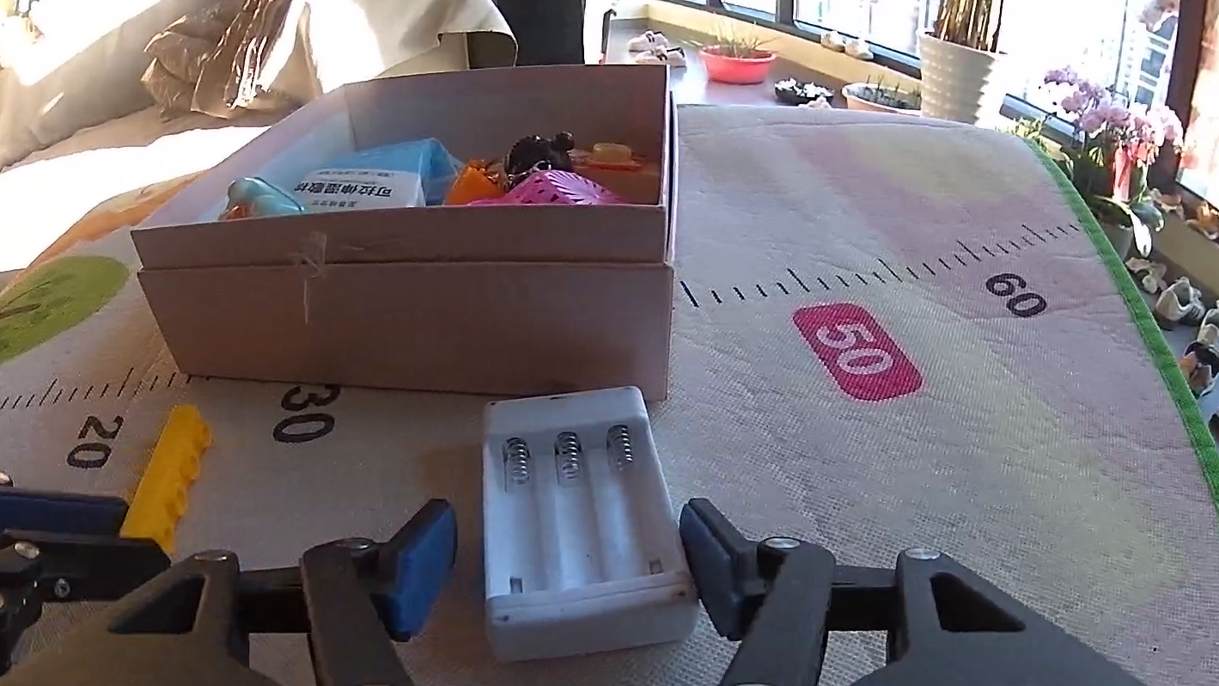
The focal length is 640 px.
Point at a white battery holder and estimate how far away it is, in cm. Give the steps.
Location: (583, 517)
Edge pixels: (483, 534), (674, 513)
Span in pixels = sqrt((674 - 483)^2 + (534 - 513)^2) = 192 px
Physical span ≈ 4.2 cm
Distance = focal length * physical span / span in pixels = 640 * 4.2 / 192 = 14.0 cm
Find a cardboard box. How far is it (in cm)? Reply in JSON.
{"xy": [420, 297], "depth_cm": 19.3}
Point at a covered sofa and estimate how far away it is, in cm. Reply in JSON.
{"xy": [300, 14], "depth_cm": 77.2}
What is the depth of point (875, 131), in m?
0.375
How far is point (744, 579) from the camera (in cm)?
9.4
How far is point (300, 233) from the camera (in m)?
0.185
